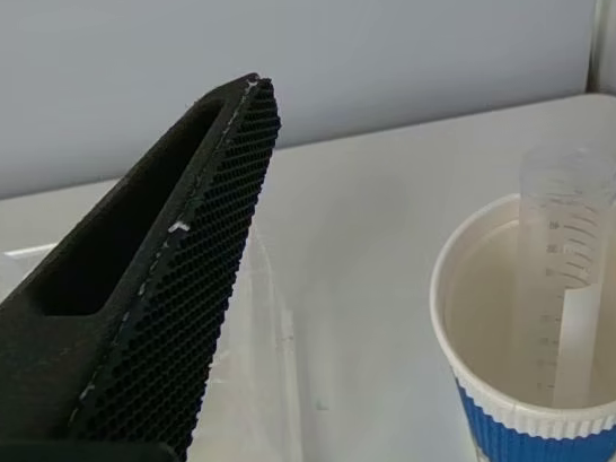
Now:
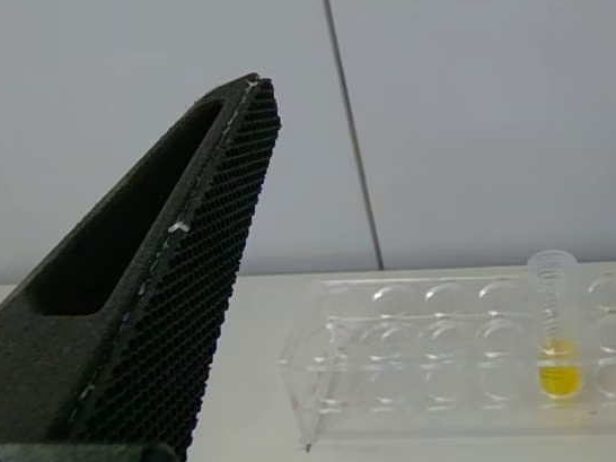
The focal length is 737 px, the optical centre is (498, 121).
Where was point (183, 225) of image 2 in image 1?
on the gripper
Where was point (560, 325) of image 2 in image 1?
hidden
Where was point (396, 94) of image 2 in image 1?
out of view
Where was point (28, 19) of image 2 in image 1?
out of view
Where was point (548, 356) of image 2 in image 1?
hidden
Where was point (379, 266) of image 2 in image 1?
out of view
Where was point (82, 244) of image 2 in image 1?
on the gripper
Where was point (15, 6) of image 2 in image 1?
out of view
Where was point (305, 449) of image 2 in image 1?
out of view
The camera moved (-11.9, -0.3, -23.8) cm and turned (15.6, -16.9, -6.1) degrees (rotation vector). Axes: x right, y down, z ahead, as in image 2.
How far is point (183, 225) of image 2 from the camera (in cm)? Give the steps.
In image 1: it moves with the camera, so can't triangulate
Estimated depth ≈ 9.0 cm
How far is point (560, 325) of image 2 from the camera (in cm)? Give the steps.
In image 1: hidden, so can't triangulate
Estimated depth ≈ 47.0 cm
